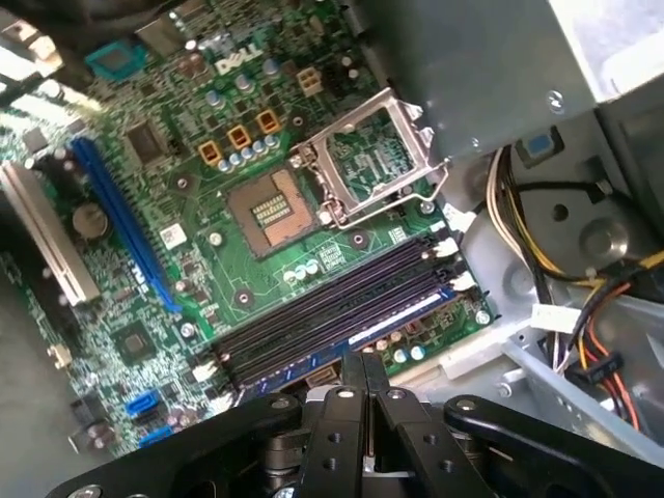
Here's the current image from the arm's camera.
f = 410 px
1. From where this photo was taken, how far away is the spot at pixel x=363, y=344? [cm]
21.4 cm
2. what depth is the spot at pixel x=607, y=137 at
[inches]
9.4 in
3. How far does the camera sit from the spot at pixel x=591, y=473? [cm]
7.9 cm
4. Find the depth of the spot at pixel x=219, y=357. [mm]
235 mm
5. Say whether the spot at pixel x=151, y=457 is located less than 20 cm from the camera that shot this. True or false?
true
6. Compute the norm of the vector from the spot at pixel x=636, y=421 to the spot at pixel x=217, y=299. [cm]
24.4 cm
